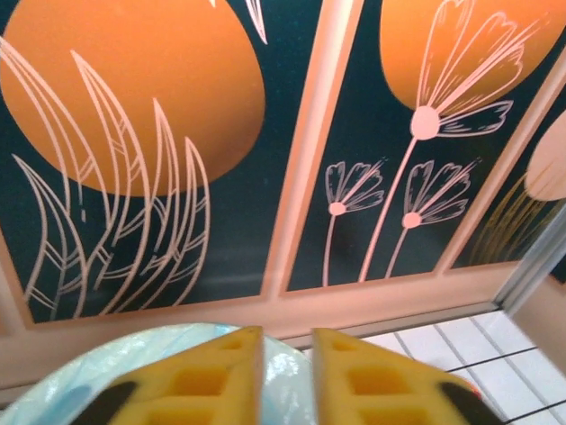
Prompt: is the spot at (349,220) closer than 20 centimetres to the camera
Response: nope

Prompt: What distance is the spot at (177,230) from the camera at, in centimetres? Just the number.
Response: 44.0

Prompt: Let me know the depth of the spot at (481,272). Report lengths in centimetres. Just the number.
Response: 75.4

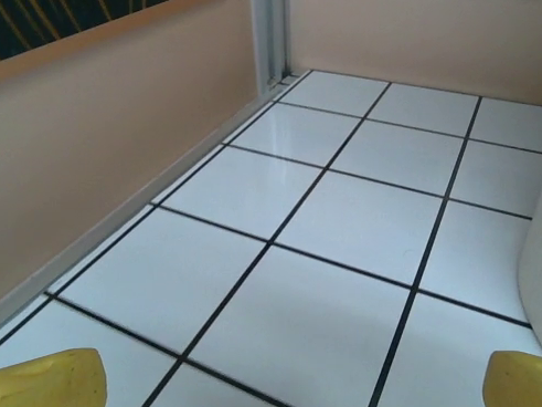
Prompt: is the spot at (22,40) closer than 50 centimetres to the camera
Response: yep

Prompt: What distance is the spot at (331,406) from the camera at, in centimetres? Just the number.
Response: 20.6

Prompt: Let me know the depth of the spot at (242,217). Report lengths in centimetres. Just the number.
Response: 32.5

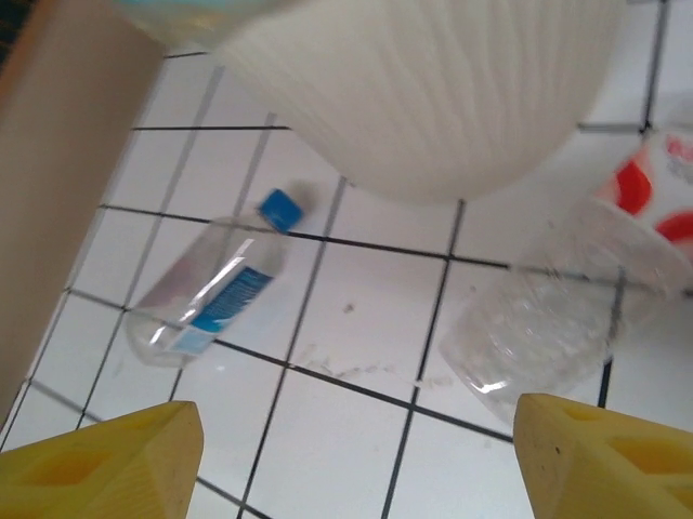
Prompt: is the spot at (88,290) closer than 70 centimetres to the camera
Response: yep

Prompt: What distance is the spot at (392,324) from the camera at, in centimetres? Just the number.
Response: 29.0

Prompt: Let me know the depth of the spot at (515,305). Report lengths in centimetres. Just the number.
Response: 25.9

